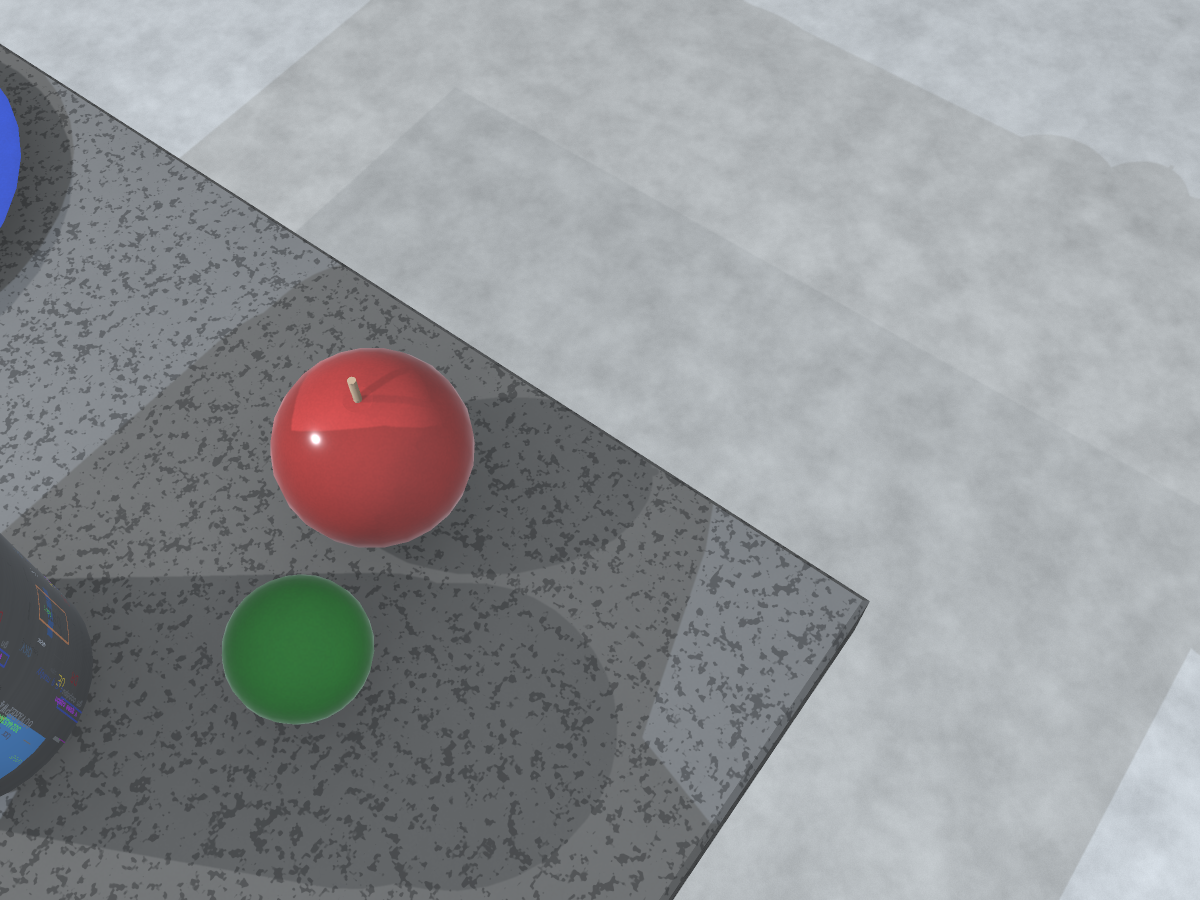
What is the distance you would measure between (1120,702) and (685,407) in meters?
0.50

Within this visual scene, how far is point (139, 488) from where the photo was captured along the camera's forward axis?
39.5cm

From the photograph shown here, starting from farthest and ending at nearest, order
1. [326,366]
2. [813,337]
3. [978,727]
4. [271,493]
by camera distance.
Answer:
[813,337], [978,727], [271,493], [326,366]

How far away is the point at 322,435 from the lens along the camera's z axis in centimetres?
34.2

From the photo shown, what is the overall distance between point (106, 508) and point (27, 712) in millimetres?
85

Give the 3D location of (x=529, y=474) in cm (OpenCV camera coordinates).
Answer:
(-2.4, 0.8, 39.8)

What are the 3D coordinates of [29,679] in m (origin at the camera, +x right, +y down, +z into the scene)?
(-0.153, 0.062, 0.321)

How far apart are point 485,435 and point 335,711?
109mm

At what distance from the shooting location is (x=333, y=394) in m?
0.35

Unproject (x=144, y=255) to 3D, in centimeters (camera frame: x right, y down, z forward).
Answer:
(-16.9, -7.2, 44.3)

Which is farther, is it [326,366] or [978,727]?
[978,727]

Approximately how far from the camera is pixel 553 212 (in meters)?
1.38

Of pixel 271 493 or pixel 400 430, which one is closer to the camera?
pixel 400 430

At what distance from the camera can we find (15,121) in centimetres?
45.5

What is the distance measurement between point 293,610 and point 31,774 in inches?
3.67

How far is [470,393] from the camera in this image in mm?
413

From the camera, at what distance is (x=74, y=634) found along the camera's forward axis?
34.9 centimetres

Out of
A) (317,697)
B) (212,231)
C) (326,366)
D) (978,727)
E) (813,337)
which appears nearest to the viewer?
(317,697)

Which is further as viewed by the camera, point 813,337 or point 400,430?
point 813,337

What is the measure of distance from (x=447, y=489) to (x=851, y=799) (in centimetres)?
80.7

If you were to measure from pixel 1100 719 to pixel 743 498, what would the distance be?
38.7 centimetres

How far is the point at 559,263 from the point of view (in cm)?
134.7

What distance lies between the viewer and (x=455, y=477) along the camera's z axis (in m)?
0.36
